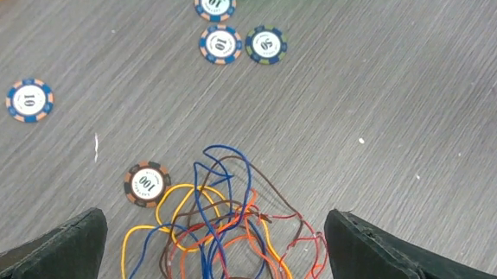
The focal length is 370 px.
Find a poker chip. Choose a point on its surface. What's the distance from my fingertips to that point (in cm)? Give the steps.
Where the fingertips would meet: pixel (220, 217), depth ≈ 14.9 cm
Poker chip: pixel (30, 98), depth ≈ 32.9 cm
Forward = object depth - fingertip depth = 32.9 - 14.9 = 18.0 cm
Right of the fingertips ≈ -17.2 cm
Down from the fingertips ≈ -8.2 cm
Straight-line distance = √(forward² + right² + down²) = √(18.0² + (-17.2)² + (-8.2)²) = 26.2 cm
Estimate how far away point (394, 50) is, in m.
0.370
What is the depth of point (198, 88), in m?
0.346
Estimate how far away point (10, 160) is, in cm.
32.0
